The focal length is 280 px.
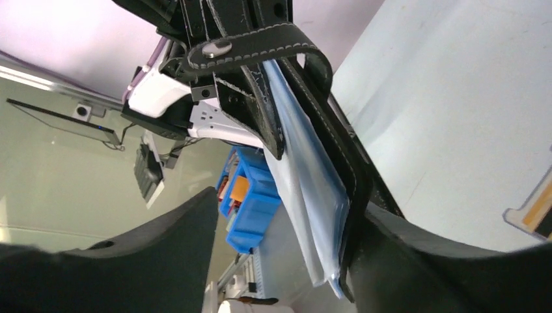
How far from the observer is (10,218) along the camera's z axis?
1324mm

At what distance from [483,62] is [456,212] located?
0.225 meters

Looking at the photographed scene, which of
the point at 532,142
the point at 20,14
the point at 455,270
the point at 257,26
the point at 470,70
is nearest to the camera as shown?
the point at 455,270

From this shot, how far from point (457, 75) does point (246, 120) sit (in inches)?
16.52

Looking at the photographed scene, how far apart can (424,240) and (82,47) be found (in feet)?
2.857

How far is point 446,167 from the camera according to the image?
1.368 feet

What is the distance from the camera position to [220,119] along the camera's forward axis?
532mm

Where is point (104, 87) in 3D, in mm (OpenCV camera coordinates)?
(-486, -197, 776)

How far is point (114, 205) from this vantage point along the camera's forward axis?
145.5cm

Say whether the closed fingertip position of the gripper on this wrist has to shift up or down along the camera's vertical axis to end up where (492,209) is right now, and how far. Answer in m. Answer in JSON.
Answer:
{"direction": "down", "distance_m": 0.048}

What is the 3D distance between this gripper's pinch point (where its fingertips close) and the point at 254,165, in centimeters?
72.6

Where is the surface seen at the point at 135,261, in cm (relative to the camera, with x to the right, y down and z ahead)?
(-3.3, 2.4, 6.5)

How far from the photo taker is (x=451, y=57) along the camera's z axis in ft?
1.510

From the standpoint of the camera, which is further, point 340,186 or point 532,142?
point 532,142

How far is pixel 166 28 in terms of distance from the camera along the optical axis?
25.8 centimetres

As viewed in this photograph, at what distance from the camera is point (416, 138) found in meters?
0.479

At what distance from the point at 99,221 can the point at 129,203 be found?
0.184 metres

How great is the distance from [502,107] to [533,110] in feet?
0.114

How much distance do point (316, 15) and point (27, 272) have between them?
0.786 m

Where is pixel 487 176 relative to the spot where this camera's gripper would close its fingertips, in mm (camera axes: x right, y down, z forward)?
(276, 7, 214)

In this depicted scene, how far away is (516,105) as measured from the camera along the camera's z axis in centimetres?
35.5

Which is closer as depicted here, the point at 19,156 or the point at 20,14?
the point at 20,14

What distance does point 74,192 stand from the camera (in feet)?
4.466

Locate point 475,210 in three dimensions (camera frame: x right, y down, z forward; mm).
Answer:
(260, 70, 366)

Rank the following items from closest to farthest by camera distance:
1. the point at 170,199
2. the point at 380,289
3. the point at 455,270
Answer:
the point at 455,270 → the point at 380,289 → the point at 170,199

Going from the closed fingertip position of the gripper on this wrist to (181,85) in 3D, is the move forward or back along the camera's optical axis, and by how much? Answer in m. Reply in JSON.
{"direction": "forward", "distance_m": 0.210}

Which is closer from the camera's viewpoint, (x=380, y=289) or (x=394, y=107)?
(x=380, y=289)
